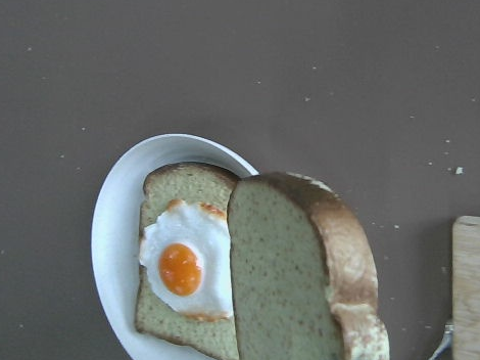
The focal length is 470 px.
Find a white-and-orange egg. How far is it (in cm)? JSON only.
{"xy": [185, 246], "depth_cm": 34.4}
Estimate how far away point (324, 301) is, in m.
0.129
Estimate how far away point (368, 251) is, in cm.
13.3
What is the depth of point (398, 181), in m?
0.301
